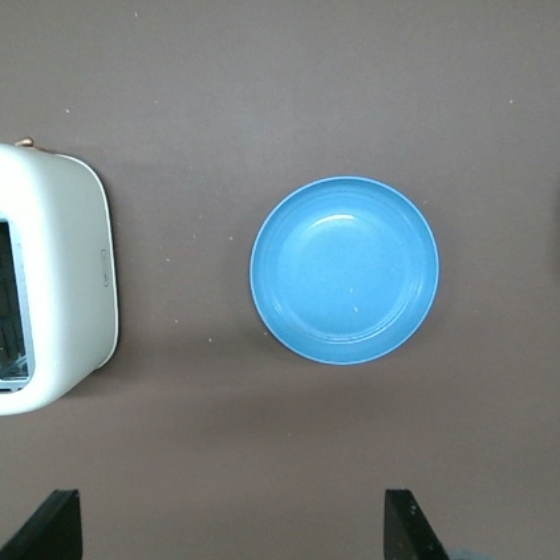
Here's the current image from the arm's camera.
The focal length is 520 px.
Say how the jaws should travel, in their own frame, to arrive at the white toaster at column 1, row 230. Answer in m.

left 0.207 meters / up 0.101 meters / forward 0.263 meters

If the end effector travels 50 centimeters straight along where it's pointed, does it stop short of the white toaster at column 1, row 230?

no

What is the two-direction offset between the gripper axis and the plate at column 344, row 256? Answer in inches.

right 3.6 inches / up 3.2 inches

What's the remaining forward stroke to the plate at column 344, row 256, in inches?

about 15.6 inches

